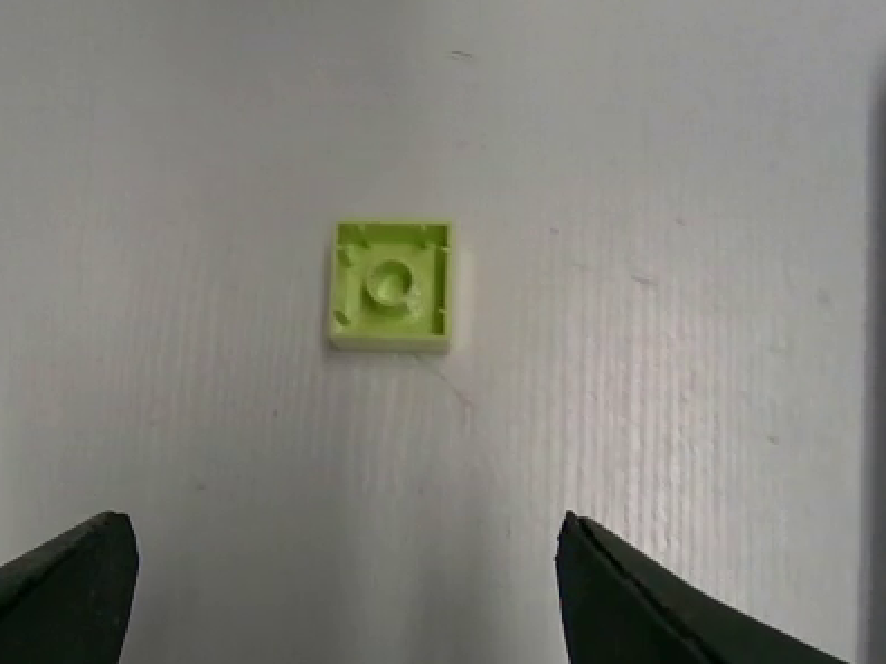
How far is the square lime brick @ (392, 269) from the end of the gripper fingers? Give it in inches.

About 4.0 inches.

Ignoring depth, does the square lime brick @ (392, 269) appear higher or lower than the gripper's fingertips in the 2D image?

Higher.

